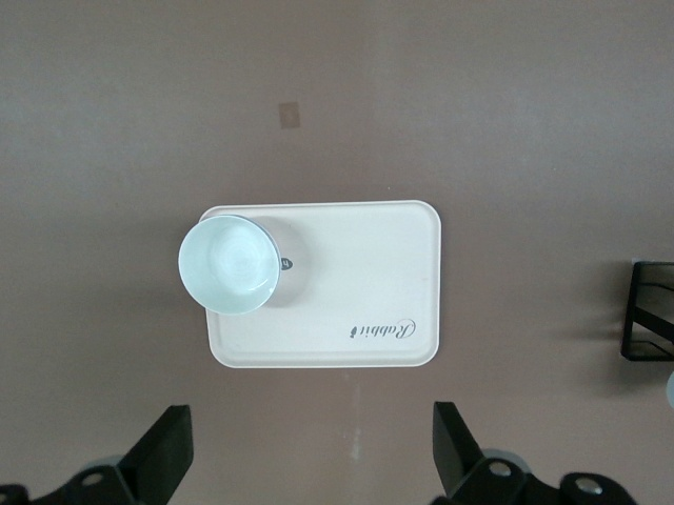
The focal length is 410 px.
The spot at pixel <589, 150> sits 48.7 cm from the camera.
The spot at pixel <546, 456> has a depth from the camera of 57.5 cm.
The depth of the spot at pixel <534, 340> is 54.0 cm.
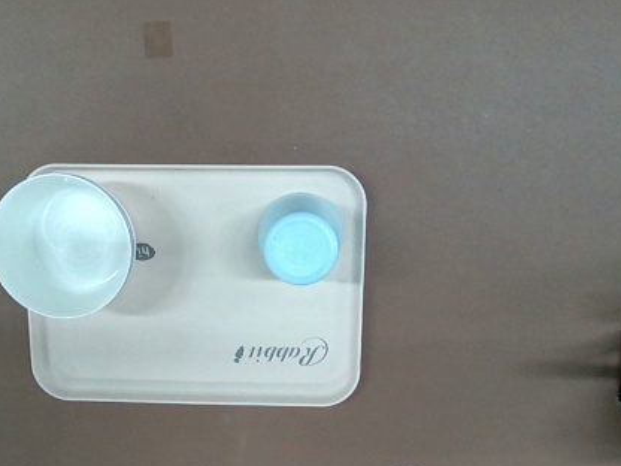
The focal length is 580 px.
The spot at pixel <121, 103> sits 50.2 cm from the camera.
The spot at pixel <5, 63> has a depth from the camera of 49.4 cm.
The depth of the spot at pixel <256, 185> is 51.5 cm.
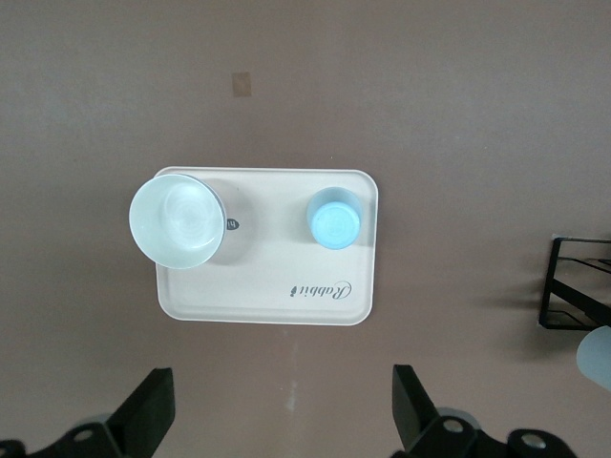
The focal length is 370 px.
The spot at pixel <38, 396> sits 58.8 cm from the camera.
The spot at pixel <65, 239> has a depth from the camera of 53.2 cm.
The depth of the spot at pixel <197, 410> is 58.3 cm.
